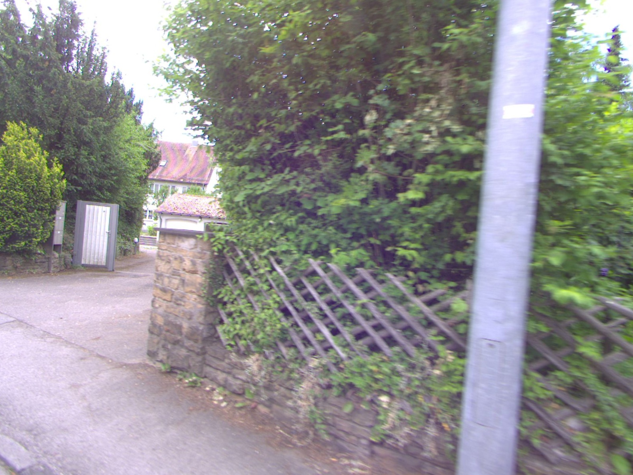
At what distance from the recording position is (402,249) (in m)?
2.81

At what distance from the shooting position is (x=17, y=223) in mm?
8040

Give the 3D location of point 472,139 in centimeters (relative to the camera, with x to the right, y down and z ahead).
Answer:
(96, -58, 241)

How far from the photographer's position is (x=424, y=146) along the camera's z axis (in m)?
2.63

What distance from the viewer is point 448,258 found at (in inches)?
105

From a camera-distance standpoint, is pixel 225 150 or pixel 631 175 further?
pixel 225 150

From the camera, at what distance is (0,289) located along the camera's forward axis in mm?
6768

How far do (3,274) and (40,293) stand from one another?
1.94 meters

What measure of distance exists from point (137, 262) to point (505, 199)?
14.7m

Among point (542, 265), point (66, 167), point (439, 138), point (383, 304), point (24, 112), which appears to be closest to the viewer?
point (542, 265)

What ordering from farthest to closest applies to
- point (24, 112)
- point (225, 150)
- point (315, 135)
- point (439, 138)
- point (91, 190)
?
1. point (91, 190)
2. point (24, 112)
3. point (225, 150)
4. point (315, 135)
5. point (439, 138)

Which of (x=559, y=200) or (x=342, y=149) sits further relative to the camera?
(x=342, y=149)

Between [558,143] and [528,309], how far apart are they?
43.2 inches

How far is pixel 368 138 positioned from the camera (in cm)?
288

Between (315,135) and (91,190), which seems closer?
(315,135)

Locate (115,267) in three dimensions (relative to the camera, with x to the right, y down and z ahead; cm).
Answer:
(-598, 86, 1158)

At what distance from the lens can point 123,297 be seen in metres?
7.28

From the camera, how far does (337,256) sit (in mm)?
2835

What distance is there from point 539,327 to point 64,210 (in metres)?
11.3

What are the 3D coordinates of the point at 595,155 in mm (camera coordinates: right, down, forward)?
(1570, -445, 2222)

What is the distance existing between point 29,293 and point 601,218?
8.06 meters

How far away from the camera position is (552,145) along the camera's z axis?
2.39 meters

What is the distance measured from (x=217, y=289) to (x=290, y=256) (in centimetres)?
85
